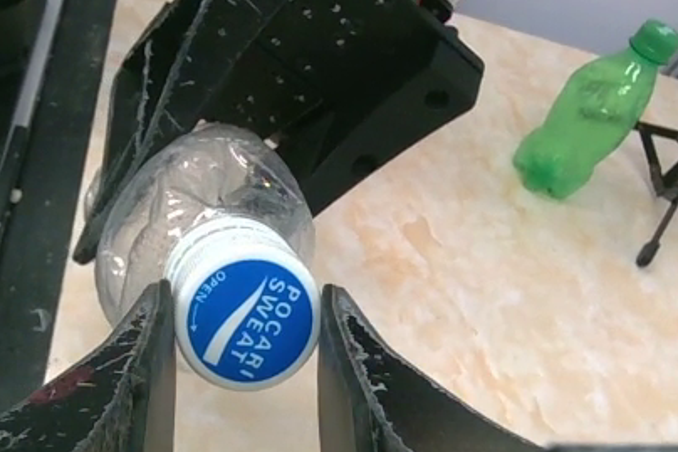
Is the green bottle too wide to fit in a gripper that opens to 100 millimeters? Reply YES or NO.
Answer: NO
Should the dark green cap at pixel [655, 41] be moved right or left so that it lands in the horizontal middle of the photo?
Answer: left
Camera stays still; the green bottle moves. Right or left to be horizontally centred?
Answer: left
